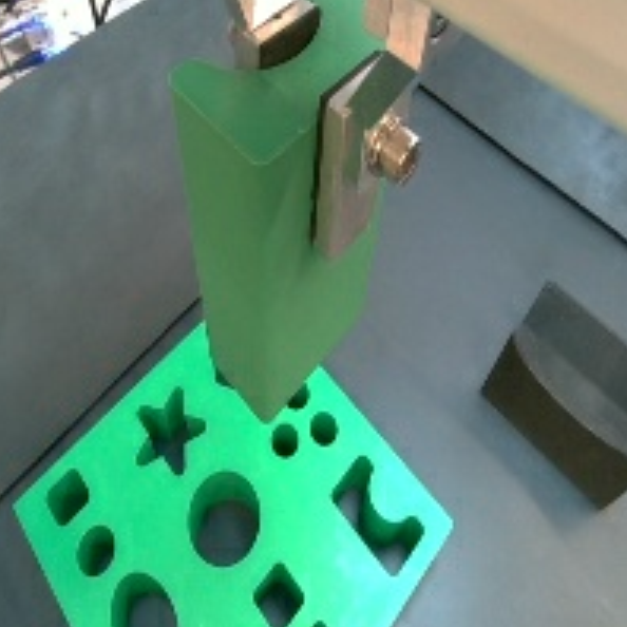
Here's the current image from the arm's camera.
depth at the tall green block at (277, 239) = 13 cm.
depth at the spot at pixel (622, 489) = 40 cm.
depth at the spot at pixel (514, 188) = 59 cm.
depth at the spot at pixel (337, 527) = 36 cm.
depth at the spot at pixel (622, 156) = 55 cm.
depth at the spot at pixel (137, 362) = 46 cm.
